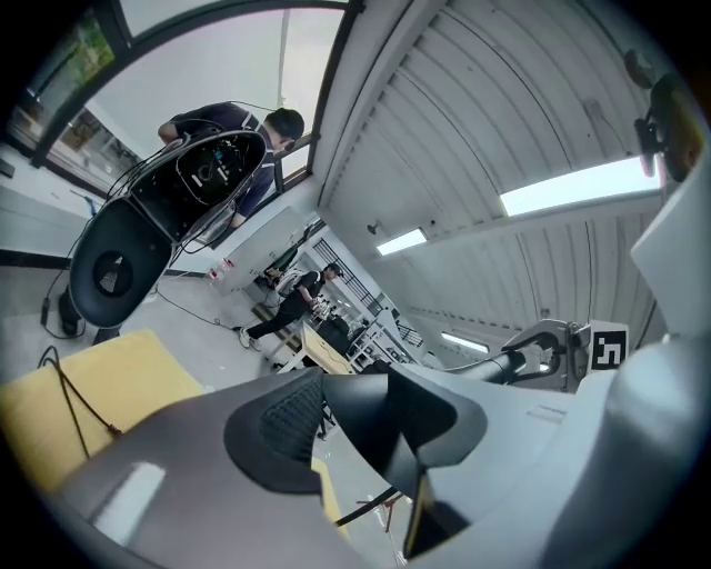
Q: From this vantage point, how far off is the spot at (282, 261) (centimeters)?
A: 402 centimeters
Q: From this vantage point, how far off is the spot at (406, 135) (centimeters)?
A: 140 centimeters
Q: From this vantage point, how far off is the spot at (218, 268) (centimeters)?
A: 213 centimeters
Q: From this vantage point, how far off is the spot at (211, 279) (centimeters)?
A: 213 centimeters
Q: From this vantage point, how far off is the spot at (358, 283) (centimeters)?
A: 514 centimeters
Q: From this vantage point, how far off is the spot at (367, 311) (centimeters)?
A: 525 centimeters
